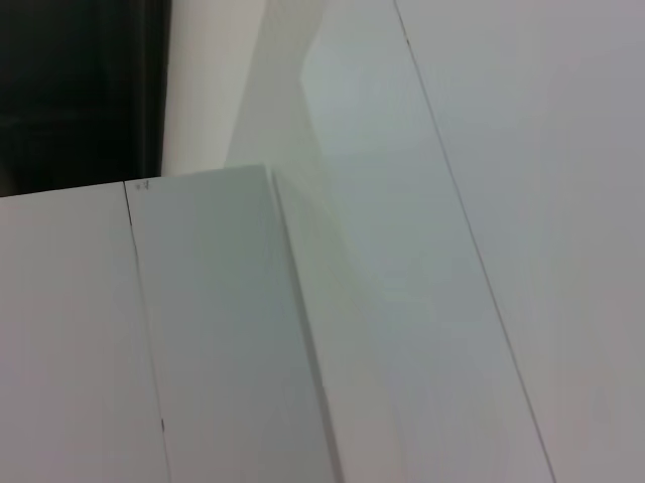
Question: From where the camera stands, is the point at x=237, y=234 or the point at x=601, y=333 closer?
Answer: the point at x=601, y=333

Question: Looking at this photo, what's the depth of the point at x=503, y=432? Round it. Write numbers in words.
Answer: sixty-nine centimetres

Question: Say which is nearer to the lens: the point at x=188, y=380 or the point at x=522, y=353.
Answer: the point at x=522, y=353

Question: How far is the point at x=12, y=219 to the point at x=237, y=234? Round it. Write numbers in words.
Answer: forty-six centimetres

